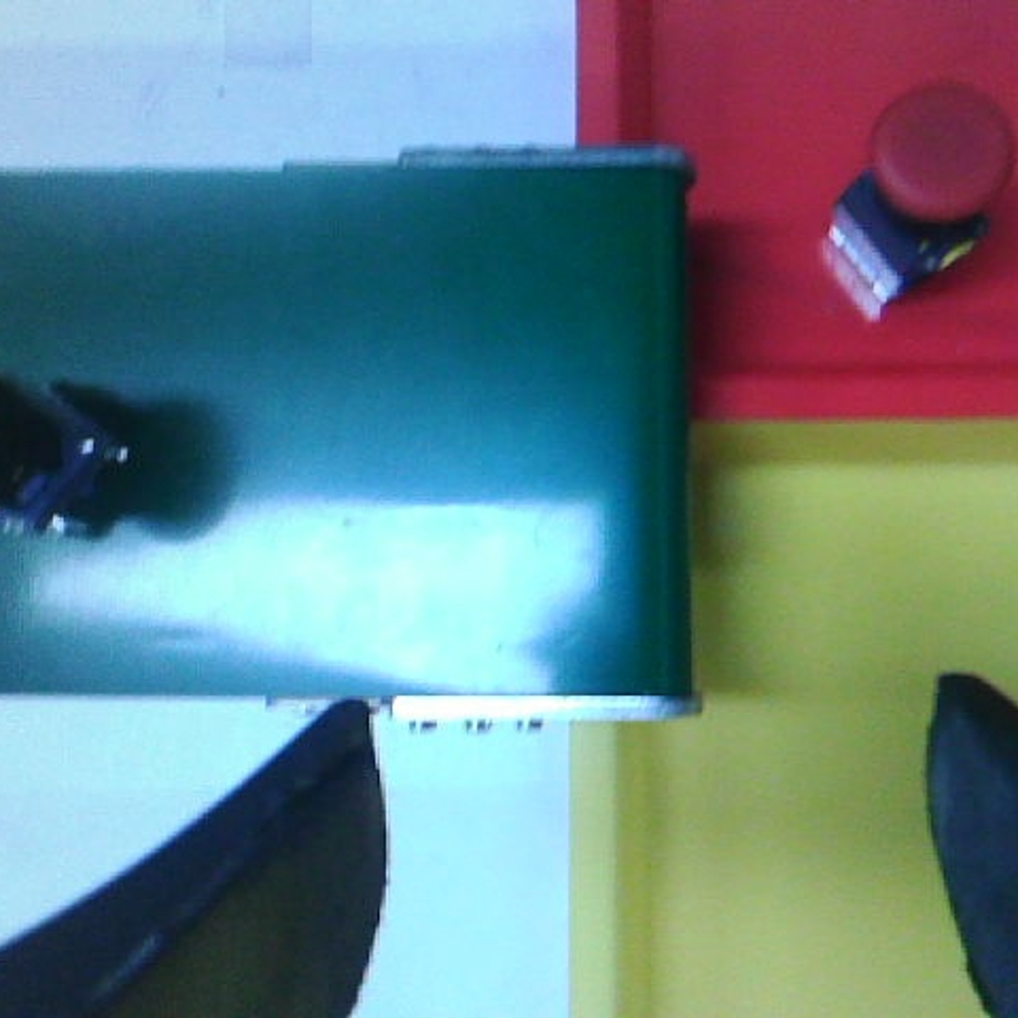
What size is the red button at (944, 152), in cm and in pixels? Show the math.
True size ≈ 3.6 cm
Endpoints: (872, 152), (1014, 152)
Apparent size = 1014 - 872 = 142 px
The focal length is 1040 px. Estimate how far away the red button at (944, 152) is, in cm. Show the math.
Depth = focal length × true size / apparent size = 1040 × 3.6 / 142 = 26.4 cm
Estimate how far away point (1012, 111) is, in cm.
35.4
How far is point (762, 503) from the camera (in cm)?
34.3
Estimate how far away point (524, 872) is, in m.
0.336
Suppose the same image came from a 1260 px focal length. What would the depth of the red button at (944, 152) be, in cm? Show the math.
Depth = focal length × true size / apparent size = 1260 × 3.6 / 142 = 31.9 cm
